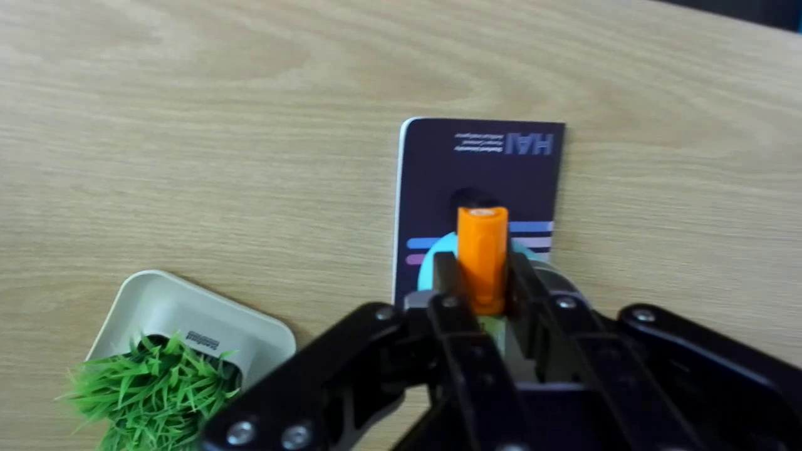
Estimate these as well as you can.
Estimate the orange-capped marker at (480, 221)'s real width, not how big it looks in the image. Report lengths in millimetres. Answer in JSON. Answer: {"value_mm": 16}
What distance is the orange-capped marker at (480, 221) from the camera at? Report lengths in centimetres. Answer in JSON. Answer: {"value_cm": 15.6}
